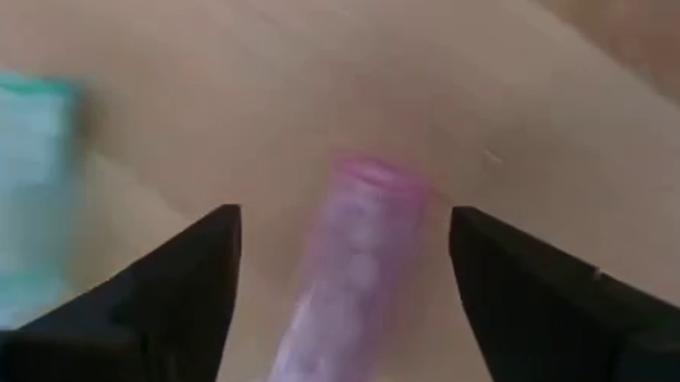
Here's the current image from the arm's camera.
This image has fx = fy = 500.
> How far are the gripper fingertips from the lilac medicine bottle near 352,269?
0.5 inches
